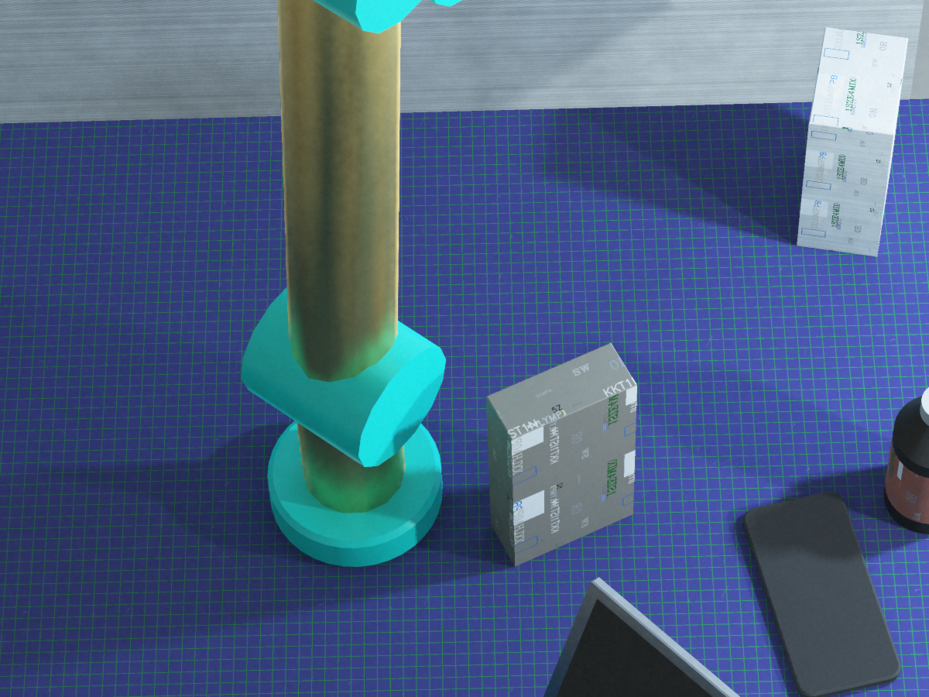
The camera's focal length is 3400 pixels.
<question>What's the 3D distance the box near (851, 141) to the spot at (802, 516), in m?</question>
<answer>My estimate is 0.3 metres.</answer>
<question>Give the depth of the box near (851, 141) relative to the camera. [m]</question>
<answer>About 2.4 metres from the camera.</answer>
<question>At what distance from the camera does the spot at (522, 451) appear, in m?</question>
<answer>Around 2.3 metres.</answer>
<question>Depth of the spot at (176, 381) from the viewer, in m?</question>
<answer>The camera is 2.5 metres from the spot at (176, 381).</answer>
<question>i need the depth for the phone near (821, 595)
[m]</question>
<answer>Maybe 2.4 metres.</answer>
